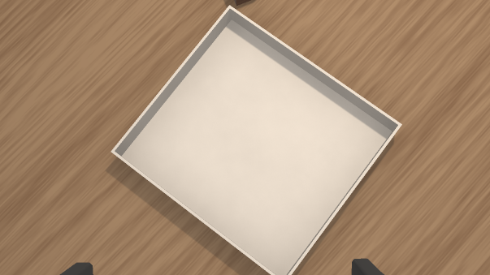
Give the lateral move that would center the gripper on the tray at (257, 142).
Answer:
Just about 1.6 cm to the right.
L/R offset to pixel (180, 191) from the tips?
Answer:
I'd say 5.6 cm to the left.
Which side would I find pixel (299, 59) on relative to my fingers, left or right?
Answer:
For pixel (299, 59), it's right.
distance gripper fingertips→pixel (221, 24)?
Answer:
I'd put it at 36.8 cm.
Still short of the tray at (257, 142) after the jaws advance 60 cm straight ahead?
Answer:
No.
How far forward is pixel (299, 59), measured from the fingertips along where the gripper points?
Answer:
Roughly 32.7 cm ahead of the tips.
